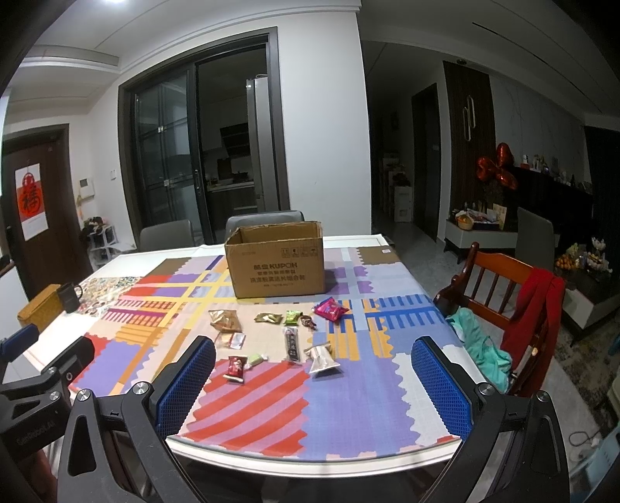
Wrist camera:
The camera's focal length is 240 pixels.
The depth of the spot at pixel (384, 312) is 0.507 m.
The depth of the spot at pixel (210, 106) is 3.037 m.
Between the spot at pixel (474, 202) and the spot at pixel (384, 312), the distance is 2.580 m.
